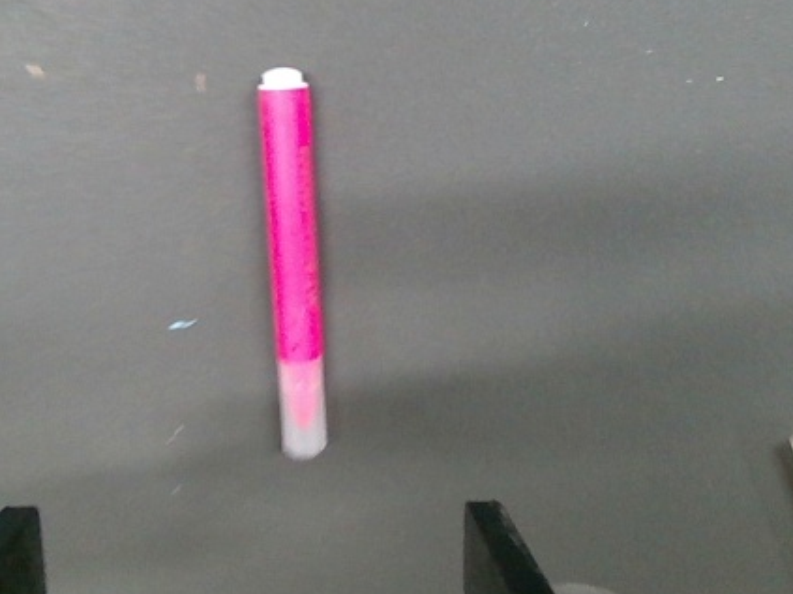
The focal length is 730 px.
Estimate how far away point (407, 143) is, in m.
0.25
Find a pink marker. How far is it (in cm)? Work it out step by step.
Position in the image: (293, 261)
Edge pixels: (282, 67), (306, 458)
Size in the image = √((306 − 282)² + (458 − 67)²) = 392 px
Real size ≈ 13.9 cm
Depth = focal length × real size ÷ size in the image = 730 × 13.9 ÷ 392 = 25.9 cm
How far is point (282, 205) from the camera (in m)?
0.24
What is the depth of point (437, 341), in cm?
26.5
